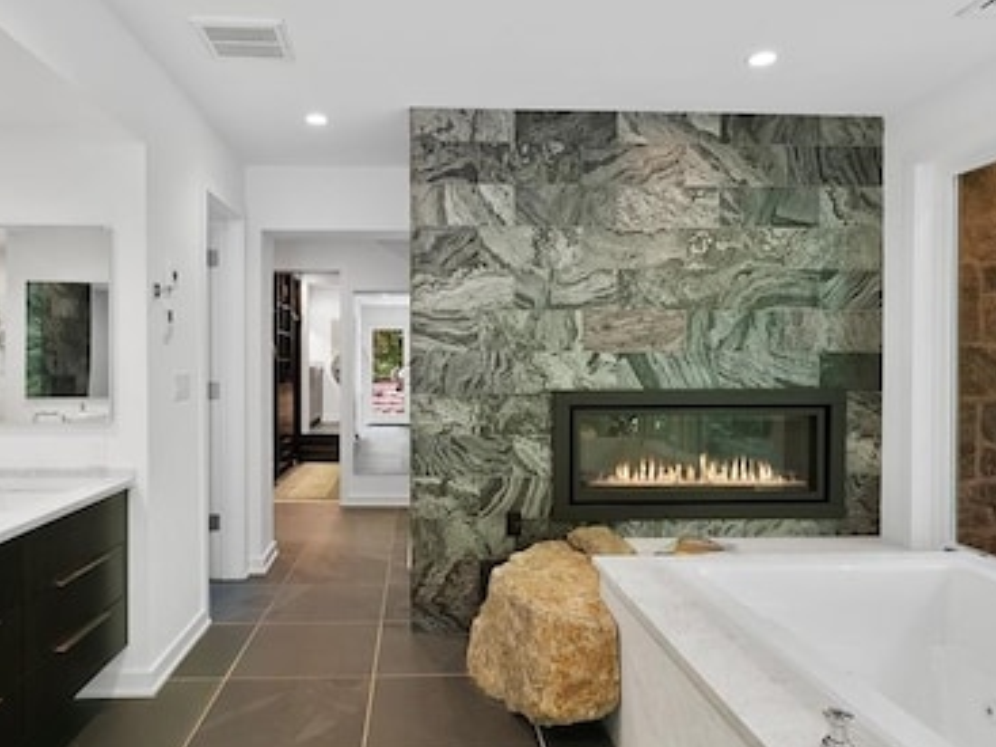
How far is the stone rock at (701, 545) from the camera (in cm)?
322.5
